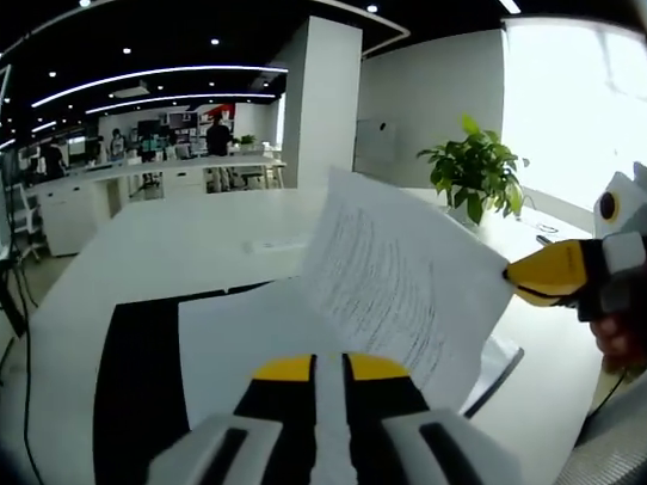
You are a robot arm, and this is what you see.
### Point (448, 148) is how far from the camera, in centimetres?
73.3 centimetres.

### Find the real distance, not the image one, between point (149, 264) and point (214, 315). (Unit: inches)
8.8 inches.

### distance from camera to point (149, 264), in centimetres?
40.2 centimetres.

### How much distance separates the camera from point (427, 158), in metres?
2.715 metres.

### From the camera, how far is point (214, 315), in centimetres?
29.9 centimetres.

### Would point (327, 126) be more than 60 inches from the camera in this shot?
Yes.

